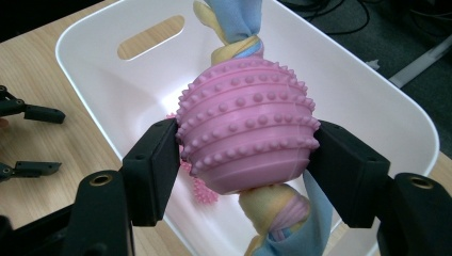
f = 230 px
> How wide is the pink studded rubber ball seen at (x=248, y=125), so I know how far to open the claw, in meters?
roughly 0.053 m
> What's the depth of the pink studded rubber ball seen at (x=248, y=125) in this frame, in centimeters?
roughly 7.6 cm
